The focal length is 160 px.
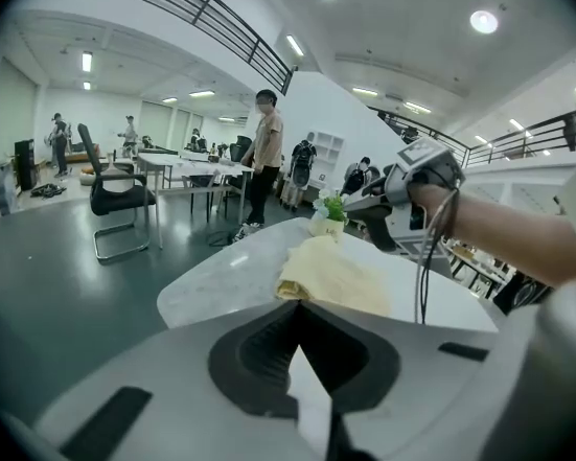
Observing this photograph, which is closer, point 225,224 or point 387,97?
point 225,224

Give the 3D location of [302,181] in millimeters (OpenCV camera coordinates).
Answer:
(274, -933, 2891)

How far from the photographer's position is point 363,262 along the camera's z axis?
49.0 cm

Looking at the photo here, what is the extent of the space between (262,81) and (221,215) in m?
3.628

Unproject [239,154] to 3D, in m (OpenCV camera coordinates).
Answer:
(-0.780, -1.213, 2.317)

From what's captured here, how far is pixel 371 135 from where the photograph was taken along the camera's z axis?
3163 millimetres

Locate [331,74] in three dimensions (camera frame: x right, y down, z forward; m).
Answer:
(1.889, -6.939, 5.026)

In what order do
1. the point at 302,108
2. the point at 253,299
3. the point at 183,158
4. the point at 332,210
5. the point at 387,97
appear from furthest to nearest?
the point at 387,97 > the point at 302,108 > the point at 183,158 > the point at 332,210 > the point at 253,299

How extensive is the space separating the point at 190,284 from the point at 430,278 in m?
0.805

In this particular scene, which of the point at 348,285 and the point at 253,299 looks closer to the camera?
the point at 253,299

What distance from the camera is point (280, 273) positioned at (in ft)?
1.128

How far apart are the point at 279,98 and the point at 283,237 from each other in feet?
16.489

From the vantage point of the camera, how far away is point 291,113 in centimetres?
384.5

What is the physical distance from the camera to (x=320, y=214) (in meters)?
0.491

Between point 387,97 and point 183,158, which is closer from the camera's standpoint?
point 183,158

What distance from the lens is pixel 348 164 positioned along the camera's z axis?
3.563 metres

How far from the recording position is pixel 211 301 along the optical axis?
23.0 cm

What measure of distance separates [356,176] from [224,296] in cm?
293.7

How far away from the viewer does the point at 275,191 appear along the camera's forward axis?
4.030 meters

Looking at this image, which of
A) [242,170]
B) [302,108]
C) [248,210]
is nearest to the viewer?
[242,170]

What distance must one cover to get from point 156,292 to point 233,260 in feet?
3.418

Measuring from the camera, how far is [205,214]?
2120 mm

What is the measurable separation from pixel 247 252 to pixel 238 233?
137.4 cm
